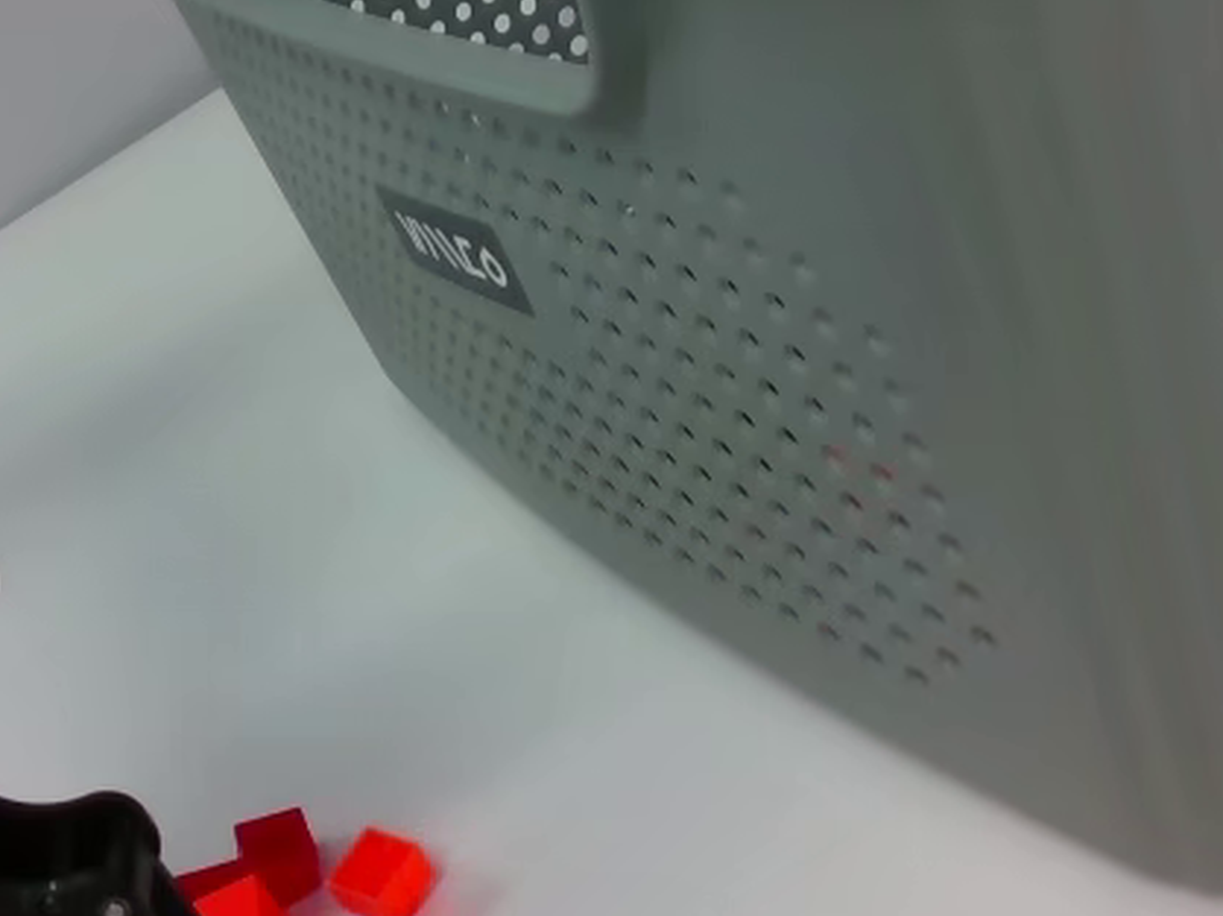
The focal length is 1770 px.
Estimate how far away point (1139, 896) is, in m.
0.30
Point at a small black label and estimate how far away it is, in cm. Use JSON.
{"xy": [449, 244], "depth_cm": 35.8}
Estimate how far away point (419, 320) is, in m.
0.42
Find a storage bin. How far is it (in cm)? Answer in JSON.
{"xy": [800, 206], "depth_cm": 23.6}
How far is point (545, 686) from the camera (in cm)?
40.4
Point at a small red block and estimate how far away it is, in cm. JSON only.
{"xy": [384, 879], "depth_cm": 36.3}
